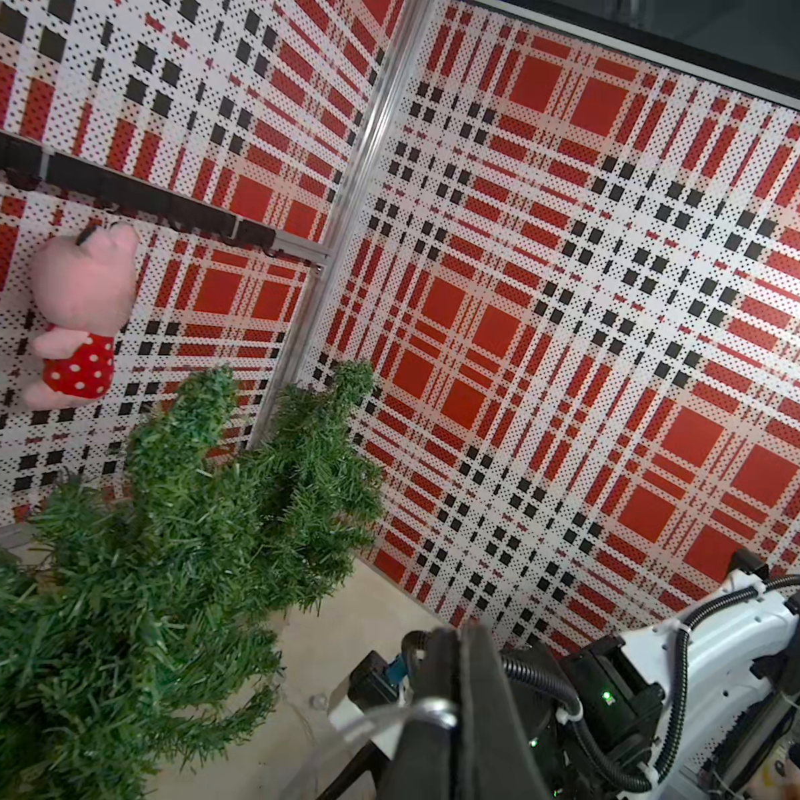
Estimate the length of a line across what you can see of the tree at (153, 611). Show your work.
True size ≈ 24.1 cm
Edge pixels: (58, 486), (247, 736)
Apparent size = √((247 − 58)² + (736 − 486)²) = 313 px
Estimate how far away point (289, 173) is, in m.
0.733
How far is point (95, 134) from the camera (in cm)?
48.8
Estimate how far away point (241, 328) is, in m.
0.812
